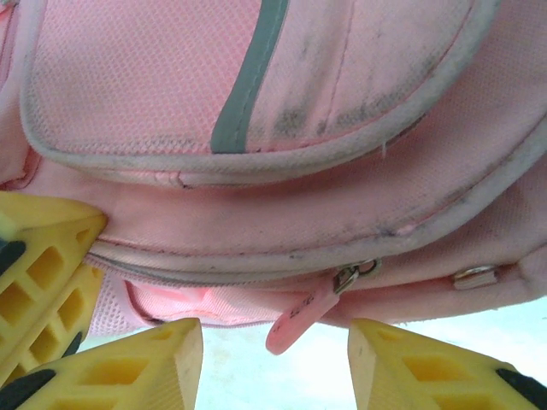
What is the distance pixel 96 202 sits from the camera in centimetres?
11.8

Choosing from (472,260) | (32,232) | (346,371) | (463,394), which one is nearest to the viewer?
(463,394)

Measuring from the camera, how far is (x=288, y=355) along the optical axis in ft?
0.68

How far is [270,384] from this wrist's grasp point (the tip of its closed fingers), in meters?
0.14

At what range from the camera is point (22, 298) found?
83 millimetres

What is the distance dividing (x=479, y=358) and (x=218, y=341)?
18.8 cm

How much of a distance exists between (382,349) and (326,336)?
0.433ft

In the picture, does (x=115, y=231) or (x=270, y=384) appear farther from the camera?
(x=270, y=384)

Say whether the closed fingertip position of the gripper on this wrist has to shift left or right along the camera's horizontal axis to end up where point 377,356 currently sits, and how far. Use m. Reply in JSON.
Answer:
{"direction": "right", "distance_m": 0.021}

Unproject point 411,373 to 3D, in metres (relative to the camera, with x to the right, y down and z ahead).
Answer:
(0.026, 0.032, 0.064)

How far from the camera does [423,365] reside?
71 millimetres

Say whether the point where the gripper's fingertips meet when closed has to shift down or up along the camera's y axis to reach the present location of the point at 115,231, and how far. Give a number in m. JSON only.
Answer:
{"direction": "up", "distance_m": 0.028}

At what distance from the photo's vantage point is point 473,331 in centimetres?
16.4

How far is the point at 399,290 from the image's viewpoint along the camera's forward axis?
11.5cm

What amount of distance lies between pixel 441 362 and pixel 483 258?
4.6 cm

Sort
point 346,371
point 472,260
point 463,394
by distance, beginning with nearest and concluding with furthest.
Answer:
point 463,394 < point 472,260 < point 346,371

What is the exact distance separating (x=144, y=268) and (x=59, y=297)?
0.02m

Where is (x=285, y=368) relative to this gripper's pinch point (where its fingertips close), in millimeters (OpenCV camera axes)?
(6, 64, 114)

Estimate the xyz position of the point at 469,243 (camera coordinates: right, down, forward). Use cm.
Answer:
(6.0, 1.1, 10.3)

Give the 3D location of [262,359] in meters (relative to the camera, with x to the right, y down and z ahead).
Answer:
(-0.007, 0.096, 0.214)

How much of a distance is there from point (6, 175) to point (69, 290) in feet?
0.25

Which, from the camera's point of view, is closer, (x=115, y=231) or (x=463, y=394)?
(x=463, y=394)

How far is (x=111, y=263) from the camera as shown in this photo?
0.11 m

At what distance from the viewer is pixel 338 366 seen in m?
0.19

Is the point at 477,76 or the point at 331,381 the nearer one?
the point at 477,76

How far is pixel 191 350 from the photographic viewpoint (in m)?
0.08
